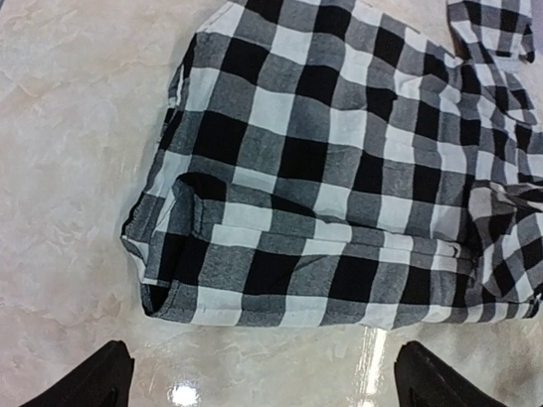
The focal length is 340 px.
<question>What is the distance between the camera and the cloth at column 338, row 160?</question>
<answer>Approx. 30.0 cm.</answer>
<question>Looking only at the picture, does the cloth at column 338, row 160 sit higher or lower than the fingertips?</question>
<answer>Higher.</answer>
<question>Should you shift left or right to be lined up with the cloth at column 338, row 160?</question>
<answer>Right.</answer>
